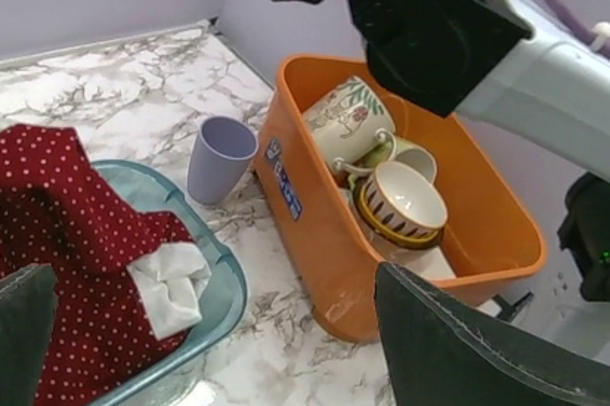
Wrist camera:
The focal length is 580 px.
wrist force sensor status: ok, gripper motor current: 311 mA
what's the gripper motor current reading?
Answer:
311 mA
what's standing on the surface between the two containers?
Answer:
It's a plain greyish-purple cup.
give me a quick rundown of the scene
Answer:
A white marble-patterned surface holds an orange bin with mugs and bowls inside, and a blue-green tub with dotted cloth in it. A small cup stands between them. Dark gripper fingers show at the bottom, and part of a white and black robot arm is at the upper right.
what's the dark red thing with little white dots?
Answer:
A piece of fabric or clothing
my fingertips and the red white-dotted skirt seen at (56, 225), less than 19 cm apart? Return a boolean.
Answer:
False
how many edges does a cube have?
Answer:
12 edges
